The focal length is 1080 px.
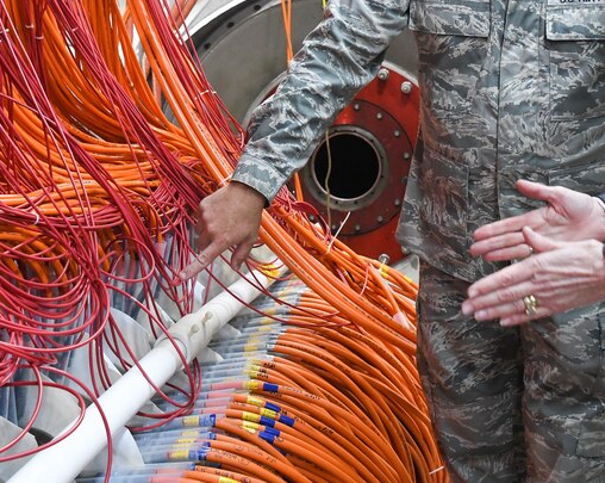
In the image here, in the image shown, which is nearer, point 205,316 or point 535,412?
point 535,412

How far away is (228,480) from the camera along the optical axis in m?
1.93

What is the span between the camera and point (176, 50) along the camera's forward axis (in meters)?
2.46

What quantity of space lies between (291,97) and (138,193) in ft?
1.57

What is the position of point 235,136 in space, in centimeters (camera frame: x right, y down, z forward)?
(-16, -26, 263)

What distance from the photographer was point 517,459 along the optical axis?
205cm

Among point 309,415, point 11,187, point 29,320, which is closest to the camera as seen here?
point 29,320

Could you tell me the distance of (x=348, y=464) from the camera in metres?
2.22

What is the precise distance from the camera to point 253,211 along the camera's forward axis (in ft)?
5.83

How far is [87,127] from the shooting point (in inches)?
97.9

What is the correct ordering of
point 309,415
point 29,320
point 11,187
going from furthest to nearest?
point 309,415 → point 11,187 → point 29,320

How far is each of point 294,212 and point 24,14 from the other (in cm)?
85

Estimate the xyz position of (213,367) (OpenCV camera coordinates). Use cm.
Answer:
(-20, 28, 245)

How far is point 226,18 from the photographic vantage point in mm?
3715

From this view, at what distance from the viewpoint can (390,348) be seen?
8.91 ft

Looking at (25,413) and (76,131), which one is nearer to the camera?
(25,413)

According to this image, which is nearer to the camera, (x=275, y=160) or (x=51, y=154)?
(x=275, y=160)

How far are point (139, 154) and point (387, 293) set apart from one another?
80 centimetres

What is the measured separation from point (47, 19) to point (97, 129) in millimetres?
309

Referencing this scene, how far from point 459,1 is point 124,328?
885 mm

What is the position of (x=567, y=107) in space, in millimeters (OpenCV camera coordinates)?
(453, -228, 1827)

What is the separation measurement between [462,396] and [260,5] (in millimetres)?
2068

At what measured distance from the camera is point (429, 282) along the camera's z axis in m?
2.02
